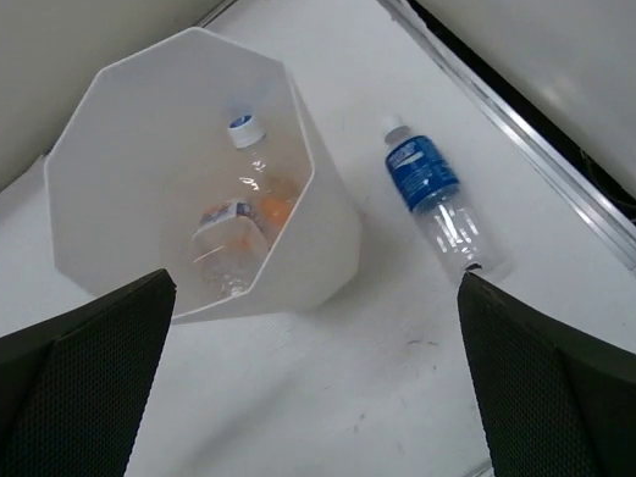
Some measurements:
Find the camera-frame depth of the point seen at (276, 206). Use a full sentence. The point seen at (276, 206) lies at roughly 509 mm from the camera.
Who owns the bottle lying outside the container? The photo can't show that.
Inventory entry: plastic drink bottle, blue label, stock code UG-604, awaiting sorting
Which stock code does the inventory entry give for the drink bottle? The stock code given for the bottle is UG-604.
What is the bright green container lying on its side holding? The container is white, not green; it holds bottles.
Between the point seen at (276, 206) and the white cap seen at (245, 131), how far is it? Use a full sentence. The distance of the white cap seen at (245, 131) from the point seen at (276, 206) is about 92 mm.
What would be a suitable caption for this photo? Gripper above a tipped bin and plastic bottles
